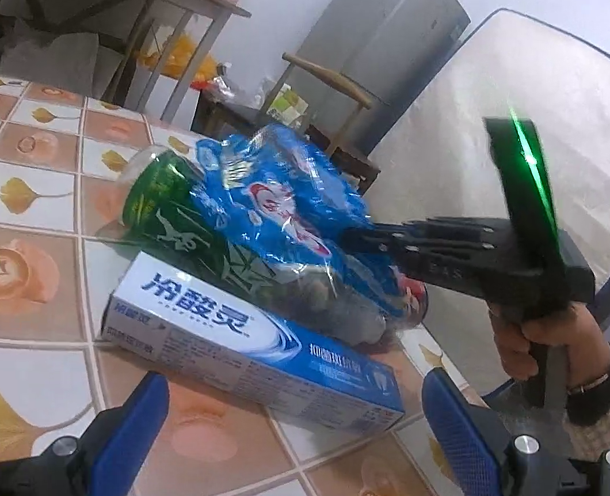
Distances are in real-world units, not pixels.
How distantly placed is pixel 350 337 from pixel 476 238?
0.124 meters

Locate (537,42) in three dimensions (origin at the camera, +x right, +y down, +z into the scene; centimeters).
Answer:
(134.4, -123.1, 146.7)

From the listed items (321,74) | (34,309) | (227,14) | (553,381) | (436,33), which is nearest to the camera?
(34,309)

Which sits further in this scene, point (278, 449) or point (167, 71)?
point (167, 71)

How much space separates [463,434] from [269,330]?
0.147 metres

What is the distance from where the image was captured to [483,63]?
169.5 cm

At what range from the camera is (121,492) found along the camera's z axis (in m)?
0.066

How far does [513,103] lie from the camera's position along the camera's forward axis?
1.544 meters

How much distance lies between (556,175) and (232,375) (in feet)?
5.720

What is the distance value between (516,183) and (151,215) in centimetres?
23.6

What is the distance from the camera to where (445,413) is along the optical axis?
3.77 inches

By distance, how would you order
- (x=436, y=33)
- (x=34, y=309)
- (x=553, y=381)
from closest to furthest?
1. (x=34, y=309)
2. (x=553, y=381)
3. (x=436, y=33)

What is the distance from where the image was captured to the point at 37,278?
17.3 cm

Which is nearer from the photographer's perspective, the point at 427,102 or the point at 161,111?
the point at 161,111

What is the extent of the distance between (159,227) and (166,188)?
2.9 centimetres

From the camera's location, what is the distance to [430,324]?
1.626 m

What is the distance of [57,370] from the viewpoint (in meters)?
0.141

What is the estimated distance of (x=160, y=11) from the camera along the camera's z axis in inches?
64.37

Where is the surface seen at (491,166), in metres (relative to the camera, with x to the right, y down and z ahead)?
(0.932, -0.425, 1.576)

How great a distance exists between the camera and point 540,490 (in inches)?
2.02

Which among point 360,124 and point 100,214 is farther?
point 360,124

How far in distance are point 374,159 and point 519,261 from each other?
200.6cm

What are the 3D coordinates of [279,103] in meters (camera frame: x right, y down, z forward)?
(-0.147, -0.878, 2.020)
